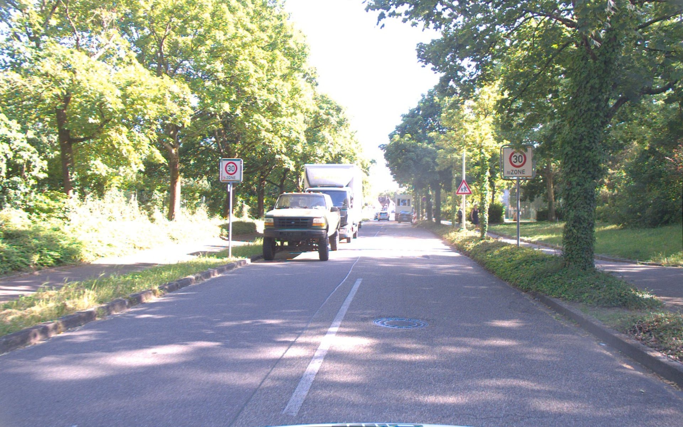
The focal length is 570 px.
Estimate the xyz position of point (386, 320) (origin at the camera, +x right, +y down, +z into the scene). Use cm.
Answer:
(55, 148, 812)

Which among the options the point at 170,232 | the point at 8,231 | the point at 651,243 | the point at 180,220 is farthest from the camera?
the point at 180,220

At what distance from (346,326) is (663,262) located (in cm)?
1175

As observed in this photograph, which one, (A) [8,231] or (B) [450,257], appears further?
(B) [450,257]

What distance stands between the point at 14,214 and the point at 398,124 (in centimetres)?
3574

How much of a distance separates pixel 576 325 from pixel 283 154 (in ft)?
78.4

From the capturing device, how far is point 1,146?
1312 cm

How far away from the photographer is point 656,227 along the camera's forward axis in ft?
76.3

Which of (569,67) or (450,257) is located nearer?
(569,67)

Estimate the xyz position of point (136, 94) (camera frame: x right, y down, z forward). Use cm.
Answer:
(-559, -294, 1528)

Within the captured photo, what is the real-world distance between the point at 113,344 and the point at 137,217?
1590 cm

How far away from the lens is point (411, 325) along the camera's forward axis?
7820 millimetres

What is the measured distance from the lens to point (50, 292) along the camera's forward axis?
9622mm

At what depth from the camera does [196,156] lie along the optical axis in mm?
38567

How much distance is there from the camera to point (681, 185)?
891 inches

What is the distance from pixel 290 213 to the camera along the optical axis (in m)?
17.5

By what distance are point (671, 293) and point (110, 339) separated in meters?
9.36

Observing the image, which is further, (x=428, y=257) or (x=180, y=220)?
(x=180, y=220)

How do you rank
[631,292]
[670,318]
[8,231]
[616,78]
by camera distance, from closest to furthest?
[670,318] < [631,292] < [616,78] < [8,231]

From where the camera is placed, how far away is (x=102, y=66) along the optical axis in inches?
588

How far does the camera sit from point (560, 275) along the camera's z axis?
11.0 m

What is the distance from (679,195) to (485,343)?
2109cm

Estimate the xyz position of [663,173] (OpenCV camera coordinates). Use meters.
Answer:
(14.04, -1.53, 25.53)
